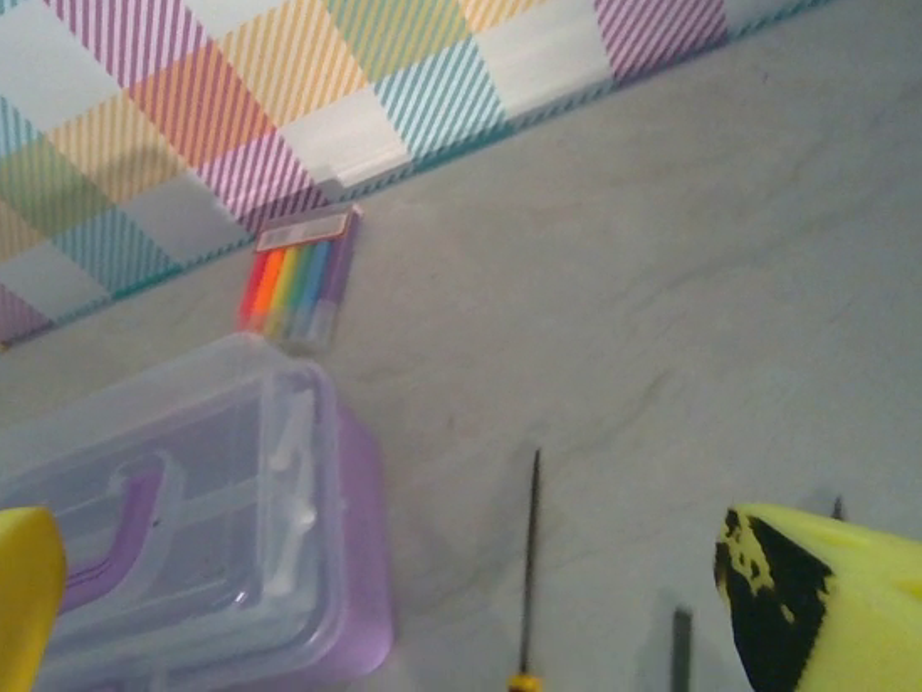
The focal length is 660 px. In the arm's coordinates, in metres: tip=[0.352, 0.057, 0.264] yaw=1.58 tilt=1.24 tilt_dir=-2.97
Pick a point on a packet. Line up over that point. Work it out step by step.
Packet: pixel (298, 276)
Spot straight below the gripper: below the image
Gap right in the image ≈ -0.181 m
Gap up in the image ≈ 0.328 m
Image right, in the arm's axes = (cos(yaw), sin(yaw)) = (cos(1.58), sin(1.58)) = (-0.009, 1.000)
Image up, in the arm's axes = (-sin(yaw), cos(yaw)) = (-1.000, -0.009)
Move = gap right · image right + gap up · image up = -0.181 · (-0.009, 1.000) + 0.328 · (-1.000, -0.009) = (-0.326, -0.184) m
Target = tip + move = (0.352, 0.057) + (-0.326, -0.184) = (0.026, -0.127) m
Distance to move = √((-0.326)² + (-0.184)²) = 0.374 m
Lined up to begin with (within 0.02 m)? 0.374 ≥ 0.02, so no
